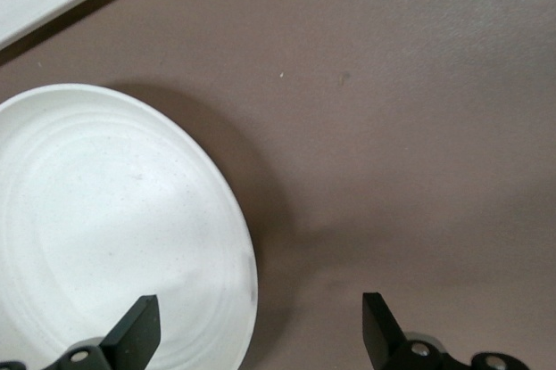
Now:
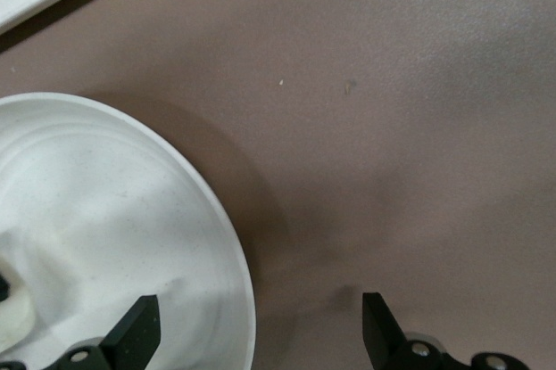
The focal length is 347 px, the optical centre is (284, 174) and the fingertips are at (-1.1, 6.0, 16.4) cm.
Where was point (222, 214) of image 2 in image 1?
[231, 199]
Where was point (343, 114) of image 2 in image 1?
[337, 103]
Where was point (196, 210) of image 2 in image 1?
[206, 193]
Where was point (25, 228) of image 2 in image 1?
[49, 209]
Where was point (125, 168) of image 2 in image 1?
[140, 153]
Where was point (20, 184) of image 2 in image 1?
[45, 168]
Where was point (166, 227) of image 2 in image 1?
[177, 207]
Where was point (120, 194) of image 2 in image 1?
[135, 177]
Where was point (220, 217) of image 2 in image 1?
[230, 203]
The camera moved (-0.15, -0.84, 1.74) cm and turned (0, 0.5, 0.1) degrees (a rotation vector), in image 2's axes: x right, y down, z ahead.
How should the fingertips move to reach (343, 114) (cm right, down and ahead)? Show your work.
In image 1: (337, 103)
Lens distortion: small
Without the rotation = (337, 103) rotated by (0, -0.5, -0.1) degrees = (334, 103)
Disparity in y = 103 - 114 = -11 px
Pixels from centre = 103 - 174 = -71 px
Depth = (focal length * move down - pixels from centre * move ahead) / disparity = (347 * (-0.84) - (-71) * 1.74) / (-11) = (-291.48 - (-123.54)) / (-11) = -167.94 / (-11) = 15.3 cm
Right of the camera = (x - centre x) * depth / focal length = (343 - 284) * 15.3 / 347 = 2.6 cm
Down from the camera = (y - centre y) * depth / focal length = (114 - 174) * 15.3 / 347 = -2.6 cm
From the fingertips = (right, down, depth) - fingertips = (2.6, -2.6, 15.3) - (-1.1, 6.0, 16.4) = (3.7, -8.6, -1.1) cm
Would closing now pinch that exact spot? no
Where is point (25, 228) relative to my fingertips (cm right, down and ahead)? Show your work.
In image 1: (49, 209)
Lens distortion: small
Without the rotation = (49, 209) rotated by (0, -0.5, -0.1) degrees = (45, 210)
Disparity in x = 45 - 25 = 20 px
Pixels from centre = 45 - 284 = -239 px
Depth = (focal length * move right - pixels from centre * move ahead) / disparity = (347 * (-0.15) - (-239) * 1.74) / 20 = (-52.05 - (-415.86)) / 20 = 363.81 / 20 = 18.2 cm
Right of the camera ~ -13.8 cm
Down from the camera ~ 2.9 cm
From the fingertips = (right, down, depth) - fingertips = (-13.8, 2.9, 18.2) - (-1.1, 6.0, 16.4) = (-12.7, -3.1, 1.8) cm
Would closing now pinch that exact spot? no
